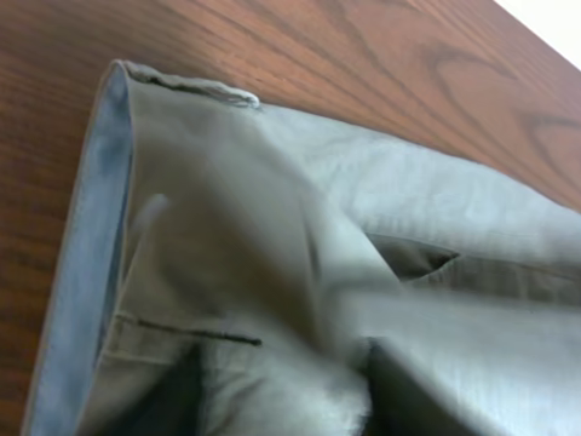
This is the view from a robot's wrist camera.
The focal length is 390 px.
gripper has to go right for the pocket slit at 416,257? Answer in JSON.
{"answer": true}
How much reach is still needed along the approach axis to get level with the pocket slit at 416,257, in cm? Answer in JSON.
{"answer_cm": 12.8}
